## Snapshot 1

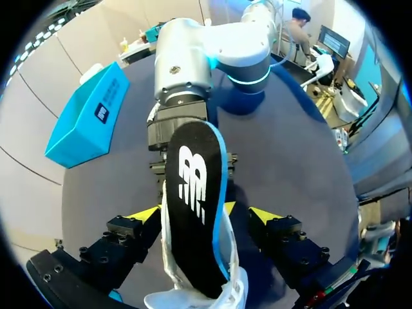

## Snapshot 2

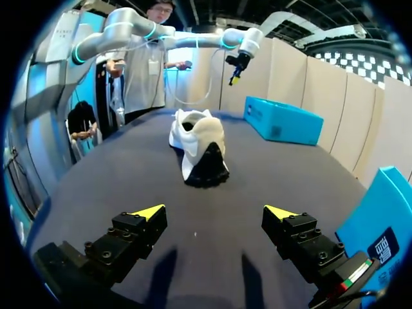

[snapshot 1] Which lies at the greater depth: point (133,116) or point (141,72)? Point (141,72), by depth.
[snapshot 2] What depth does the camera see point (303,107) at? It's about 189.6 centimeters away.
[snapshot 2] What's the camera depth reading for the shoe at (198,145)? It's about 22.4 centimeters away.
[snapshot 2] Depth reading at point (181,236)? I'd estimate 15.7 centimeters.
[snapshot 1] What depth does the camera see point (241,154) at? I'd estimate 26.8 centimeters.
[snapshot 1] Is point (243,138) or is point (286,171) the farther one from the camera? Looks like point (243,138).
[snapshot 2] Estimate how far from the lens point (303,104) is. It's 187.5 centimeters away.
